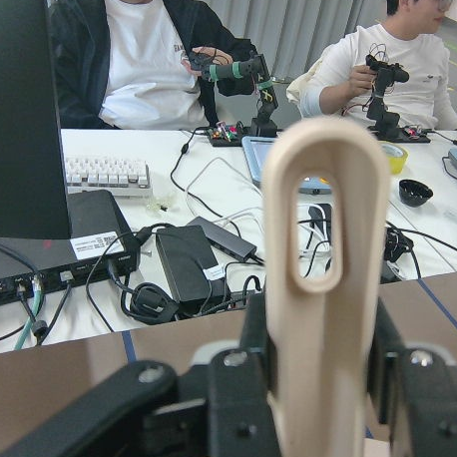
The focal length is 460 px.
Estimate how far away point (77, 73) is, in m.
1.302
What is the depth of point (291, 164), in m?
0.118
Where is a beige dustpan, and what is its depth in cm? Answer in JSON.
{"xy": [319, 316], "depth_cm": 14.4}
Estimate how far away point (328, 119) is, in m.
0.115
